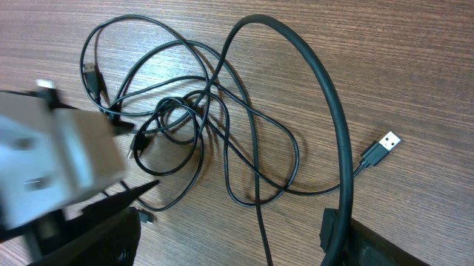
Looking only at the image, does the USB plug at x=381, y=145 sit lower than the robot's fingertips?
No
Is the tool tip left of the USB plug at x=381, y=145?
Yes
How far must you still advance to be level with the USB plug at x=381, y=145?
0.10m
